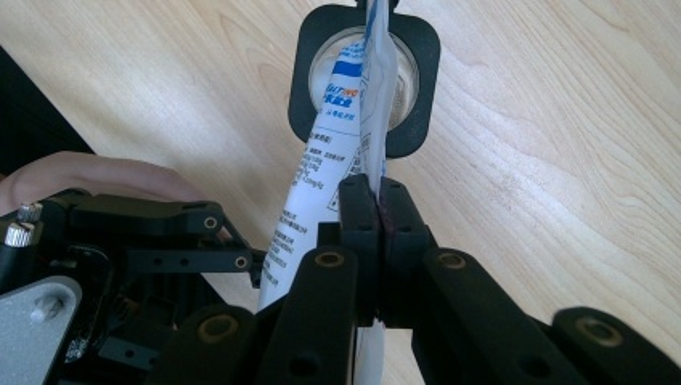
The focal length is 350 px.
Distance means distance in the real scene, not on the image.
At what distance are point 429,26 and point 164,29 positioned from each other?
19.8 centimetres

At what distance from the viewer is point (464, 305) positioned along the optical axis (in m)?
0.059

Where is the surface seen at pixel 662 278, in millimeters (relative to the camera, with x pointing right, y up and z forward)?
(249, -66, 268)

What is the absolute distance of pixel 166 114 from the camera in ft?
0.862

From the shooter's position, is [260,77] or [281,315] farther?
[260,77]

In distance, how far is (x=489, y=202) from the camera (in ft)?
0.869

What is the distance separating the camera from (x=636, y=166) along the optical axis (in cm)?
26.3

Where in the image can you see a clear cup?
(405, 81)

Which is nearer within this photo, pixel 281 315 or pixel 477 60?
pixel 281 315

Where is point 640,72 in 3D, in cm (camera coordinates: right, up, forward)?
(22.4, 8.9, 25.9)

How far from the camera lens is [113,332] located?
0.147 meters

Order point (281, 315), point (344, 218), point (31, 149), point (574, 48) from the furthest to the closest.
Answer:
point (31, 149)
point (574, 48)
point (344, 218)
point (281, 315)

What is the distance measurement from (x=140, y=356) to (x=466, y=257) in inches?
5.95

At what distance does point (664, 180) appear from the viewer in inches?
10.37

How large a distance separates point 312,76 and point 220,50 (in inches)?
4.67

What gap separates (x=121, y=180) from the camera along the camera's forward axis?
6.53 inches

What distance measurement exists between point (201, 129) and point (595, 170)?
0.300 metres

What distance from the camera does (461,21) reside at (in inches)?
10.12
